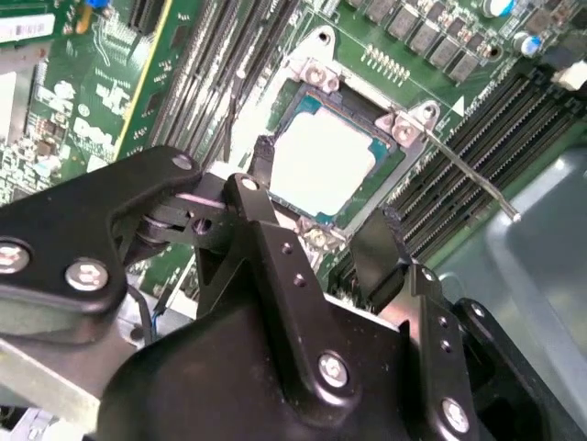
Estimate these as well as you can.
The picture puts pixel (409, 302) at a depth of 4.0 inches.
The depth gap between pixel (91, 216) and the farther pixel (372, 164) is 3.8 inches.
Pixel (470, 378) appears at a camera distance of 3.8 inches.
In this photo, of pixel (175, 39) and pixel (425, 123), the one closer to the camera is pixel (175, 39).
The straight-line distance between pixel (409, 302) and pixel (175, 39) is 5.0 inches.
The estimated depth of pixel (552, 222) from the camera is 6.2 inches.
